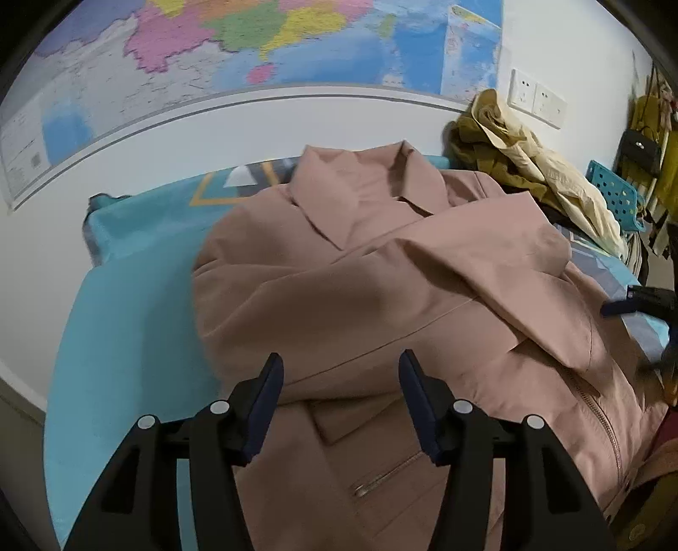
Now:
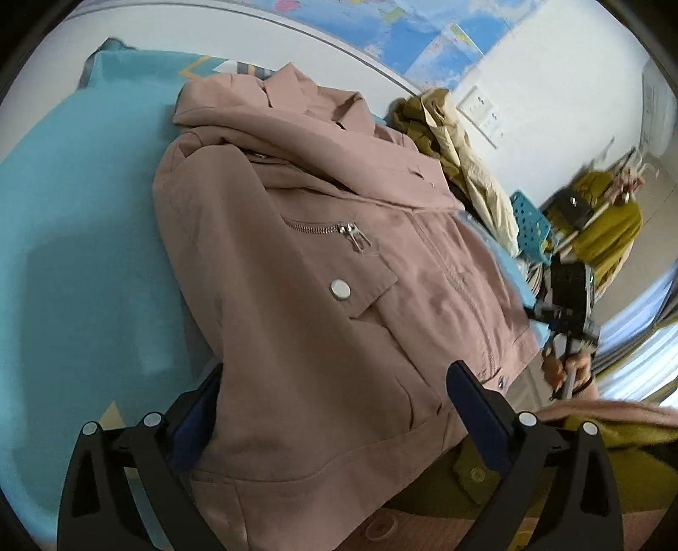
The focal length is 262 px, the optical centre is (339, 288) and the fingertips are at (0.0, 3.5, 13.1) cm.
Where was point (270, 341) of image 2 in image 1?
out of view
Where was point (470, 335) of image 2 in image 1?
[601, 474]
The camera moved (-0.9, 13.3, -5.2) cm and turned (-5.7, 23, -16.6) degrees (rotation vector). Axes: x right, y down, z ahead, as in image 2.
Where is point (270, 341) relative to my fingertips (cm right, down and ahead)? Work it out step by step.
Match in image 1: out of view, so can't triangulate
Estimated depth ≈ 10.5 cm
Right of the camera ≈ -2.9 cm
Down from the camera ≈ 2.2 cm
Offset = (right, down, depth) − fingertips = (-2.9, 2.2, 10.5) − (0.0, 3.5, 13.1) = (-2.9, -1.3, -2.6) cm
Is that point where the fingertips would close? no
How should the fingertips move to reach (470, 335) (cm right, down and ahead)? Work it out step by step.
Match in image 1: (601, 474)
Lens distortion: too large to triangulate
Estimated depth ≈ 20.2 cm
Right of the camera ≈ 11.2 cm
Down from the camera ≈ 4.0 cm
Offset = (right, down, depth) − fingertips = (11.2, 4.0, 20.2) − (0.0, 3.5, 13.1) = (11.2, 0.5, 7.1) cm
Is that point where the fingertips would close? no
